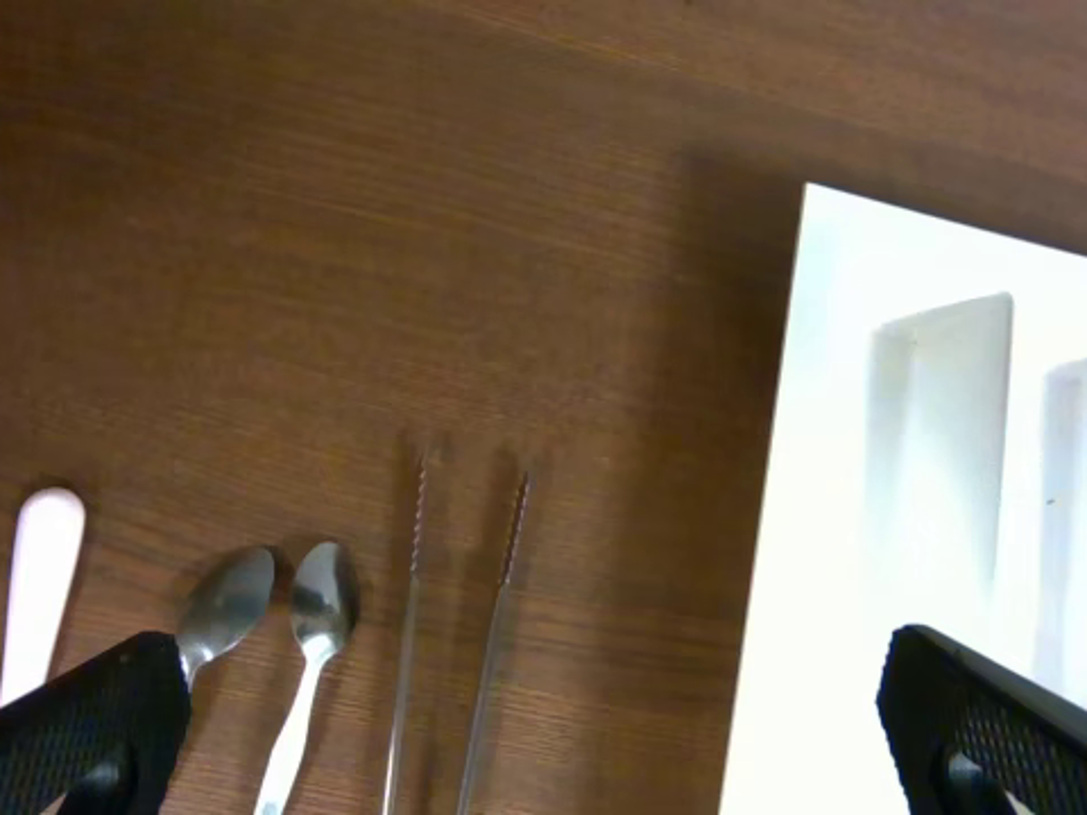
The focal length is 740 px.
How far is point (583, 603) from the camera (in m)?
0.292
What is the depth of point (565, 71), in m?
0.340
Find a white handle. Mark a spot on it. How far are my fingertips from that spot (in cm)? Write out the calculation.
Where the fingertips would meet: at (532, 669), depth ~ 9.5 cm
White handle: at (50, 517), depth ~ 27.1 cm
Ahead = object depth - fingertip depth = 27.1 - 9.5 = 17.6 cm
Right of the fingertips ~ -18.0 cm
Down from the fingertips ~ 0.7 cm
Distance = sqrt(ahead**2 + right**2 + down**2) = sqrt(17.6**2 + (-18.0)**2 + 0.7**2) = 25.2 cm
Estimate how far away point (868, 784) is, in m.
0.290
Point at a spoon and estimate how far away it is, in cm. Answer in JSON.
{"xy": [327, 596], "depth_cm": 27.6}
